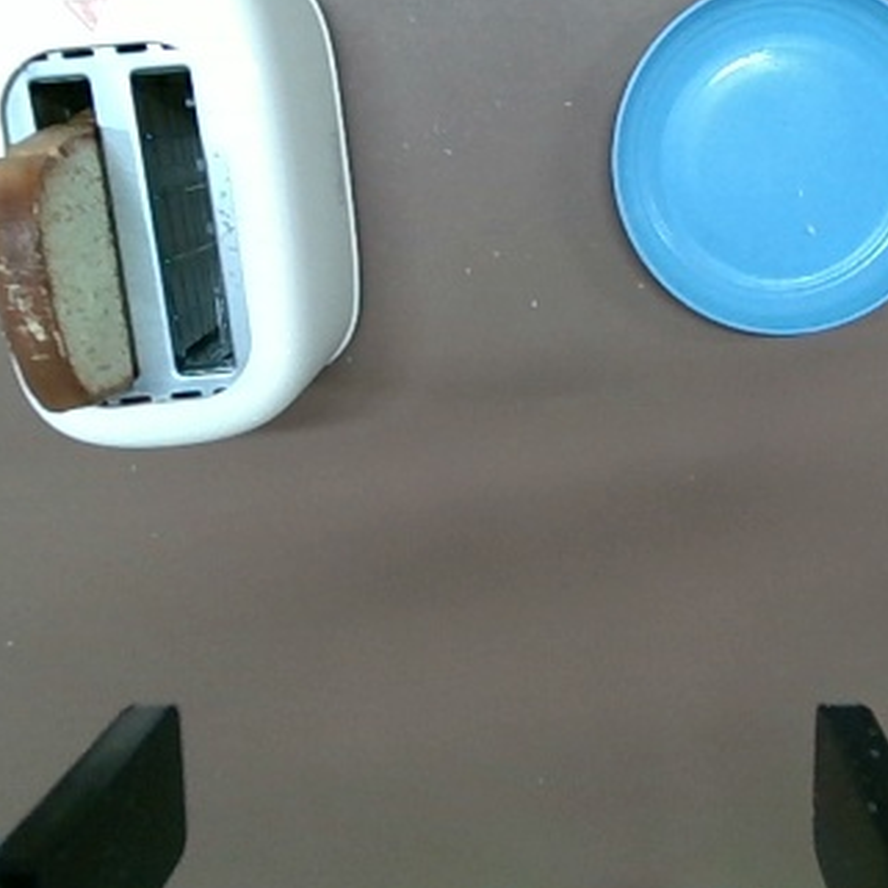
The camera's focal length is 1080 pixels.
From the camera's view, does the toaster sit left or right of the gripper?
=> Left.
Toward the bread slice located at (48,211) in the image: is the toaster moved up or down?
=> Down.
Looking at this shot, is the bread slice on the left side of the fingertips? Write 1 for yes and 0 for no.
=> 1
